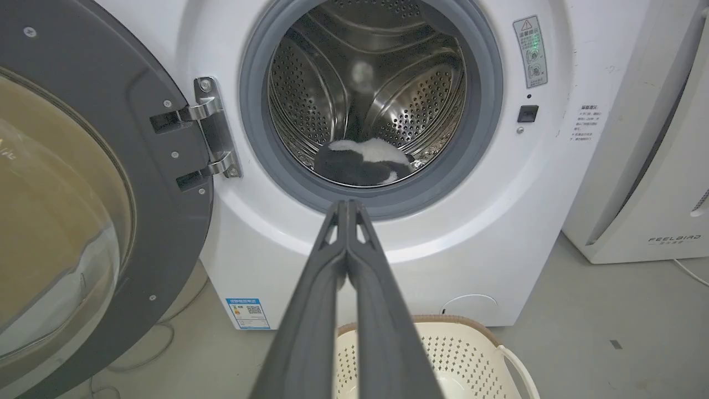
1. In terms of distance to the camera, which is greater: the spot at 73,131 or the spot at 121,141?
spot at 121,141
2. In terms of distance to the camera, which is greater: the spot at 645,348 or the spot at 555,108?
spot at 645,348
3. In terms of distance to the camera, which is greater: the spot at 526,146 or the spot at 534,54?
spot at 526,146
